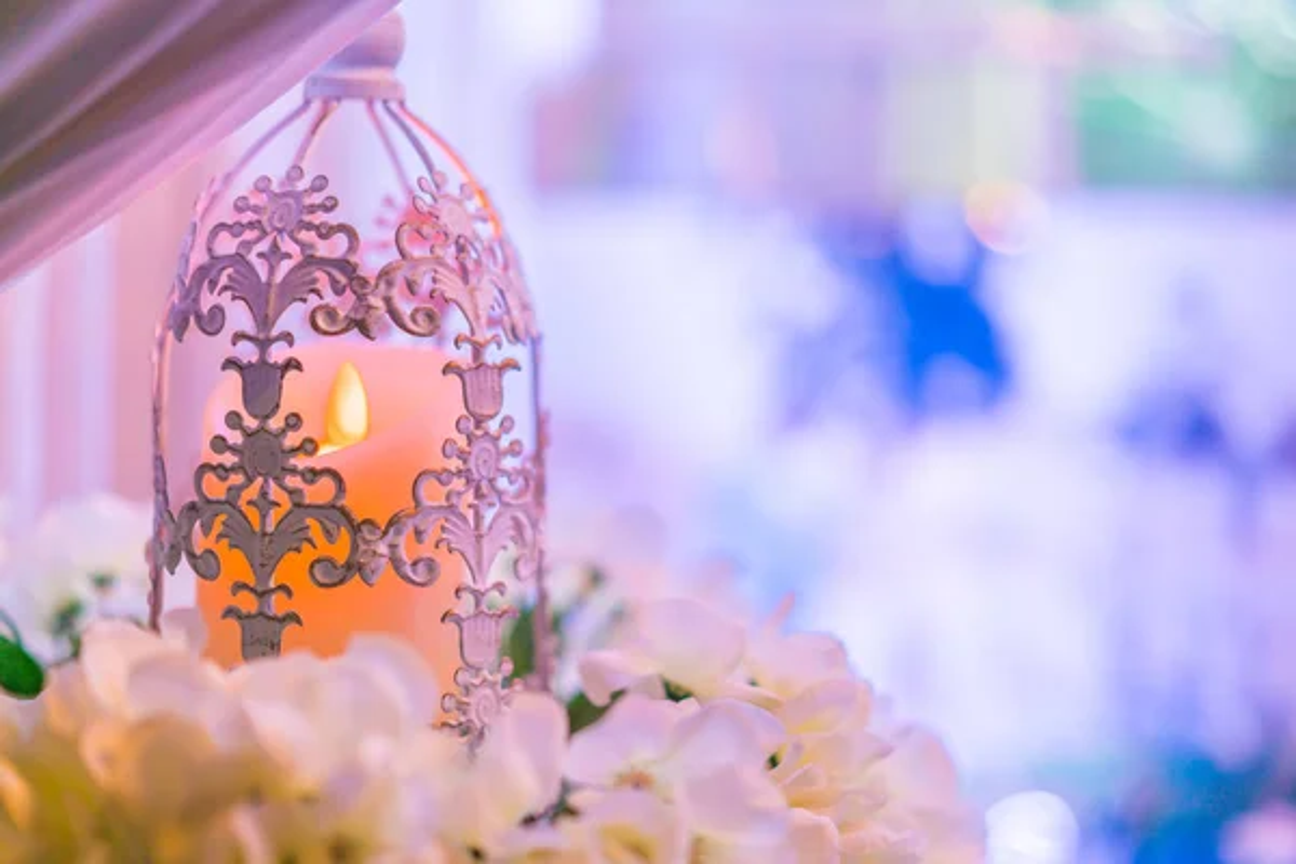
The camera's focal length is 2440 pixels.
Which is closest to the camera between the candle at column 376, row 474 and the white flower at column 687, row 767?
(A) the candle
(B) the white flower
(B)

In the real world, how wide is the lantern at column 353, row 398?
(A) 25.7 centimeters
(B) 12.4 centimeters
(C) 17.8 centimeters
(D) 8.6 centimeters
(B)

The candle flame at column 346, row 411 — how wide is it in reality in centimeters?
1.4 centimeters

Camera-to-lantern dome top at column 363, row 65 range?
(A) 82.9 centimeters
(B) 177.6 centimeters
(A)

Range to the lantern at column 353, row 398?
(A) 160.5 centimeters
(B) 82.3 centimeters
(C) 312.8 centimeters
(D) 42.2 centimeters
(B)

Let's figure out how wide the metal filigree panel at column 277, row 452 is.
(A) 12.6 centimeters
(B) 7.4 centimeters
(C) 21.6 centimeters
(D) 36.9 centimeters
(A)

